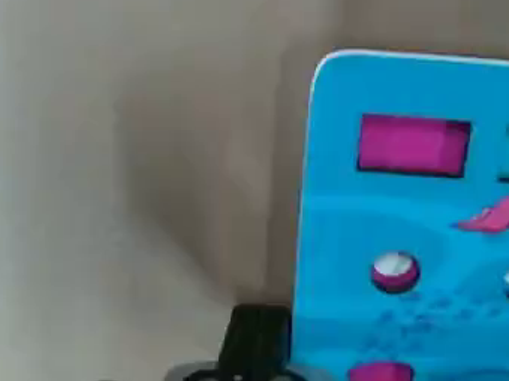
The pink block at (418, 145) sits 13 cm from the camera.
